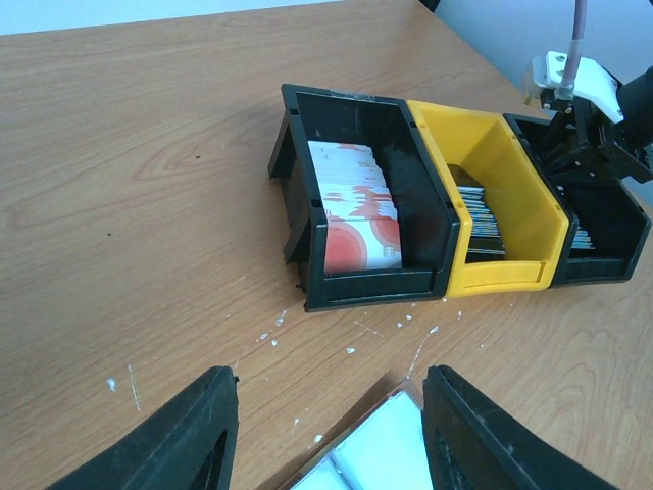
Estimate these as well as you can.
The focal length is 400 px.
Q1. What's the spatial distance between the white-and-red cards at (358, 208) and the yellow bin at (510, 270)?
A1. The segment joining the white-and-red cards at (358, 208) and the yellow bin at (510, 270) has a length of 5.6 inches.

Q2. What depth does the camera see the white-and-red cards at (358, 208) at?
A2. Relative to the camera, the white-and-red cards at (358, 208) sits at a depth of 13.8 inches.

Q3. Judging from the image, how far is the spot at pixel (261, 125) from the spot at pixel (271, 301)?
A3. The straight-line distance between the spot at pixel (261, 125) and the spot at pixel (271, 301) is 7.7 inches.

Q4. Say the depth of the spot at pixel (16, 366).
A4. The z-distance from the camera to the spot at pixel (16, 366) is 9.2 inches.

Q5. What depth would a depth sensor at the camera report for the yellow bin at (510, 270)?
A5. From the lens, the yellow bin at (510, 270) is about 13.6 inches away.

Q6. Which is the closer of the two, the spot at pixel (323, 356) or the spot at pixel (142, 16)?
A6. The spot at pixel (323, 356) and the spot at pixel (142, 16) differ in depth, and the closer of them is the spot at pixel (323, 356).

